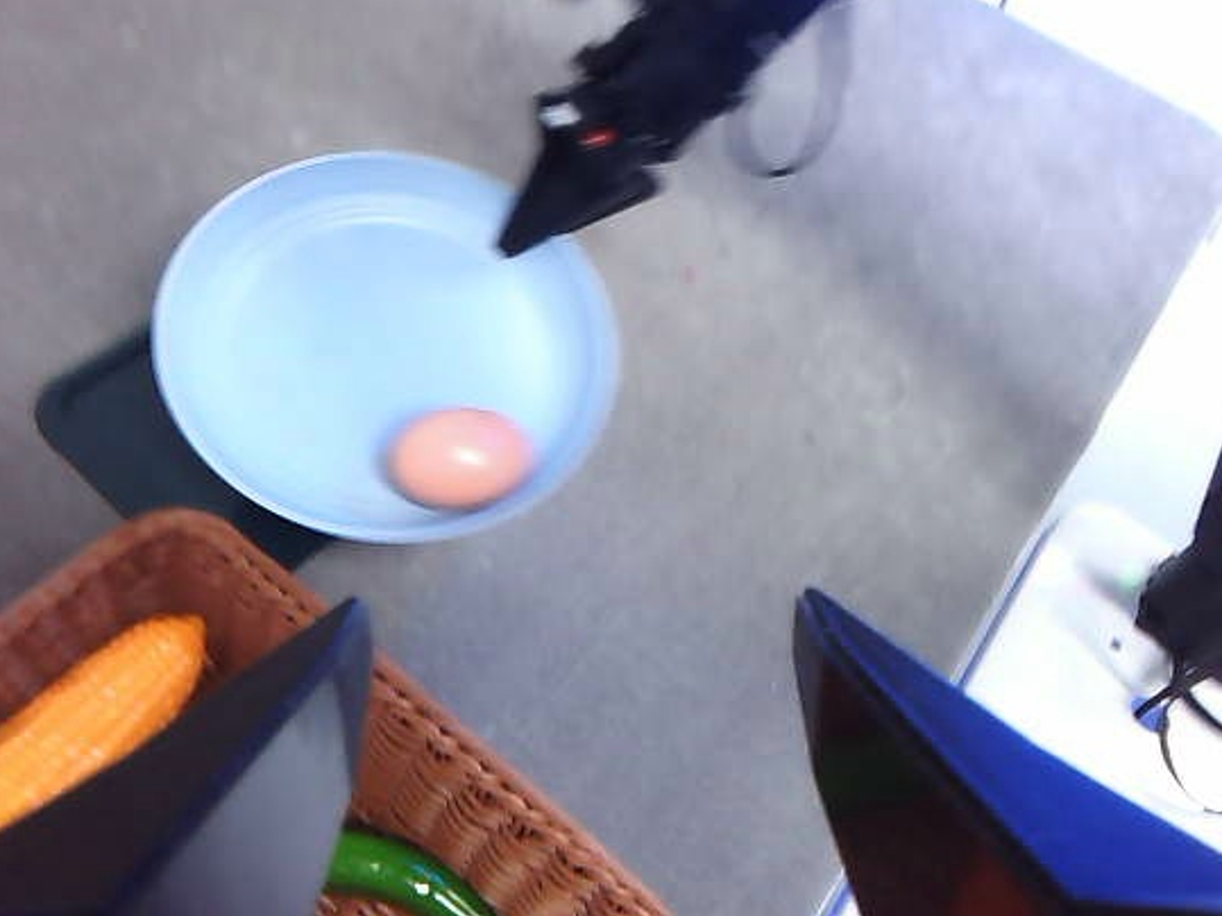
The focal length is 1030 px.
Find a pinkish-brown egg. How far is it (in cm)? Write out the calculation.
Location: (456, 459)
Edge pixels: (388, 459), (531, 459)
Size in pixels = 531 − 388 = 143 px
True size ≈ 7.0 cm
Depth = focal length × true size / size in pixels = 1030 × 7.0 / 143 = 50.4 cm
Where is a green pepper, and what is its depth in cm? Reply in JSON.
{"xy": [375, 867], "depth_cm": 39.9}
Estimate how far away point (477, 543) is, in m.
0.53
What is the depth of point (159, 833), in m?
0.08
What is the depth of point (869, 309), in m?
0.69
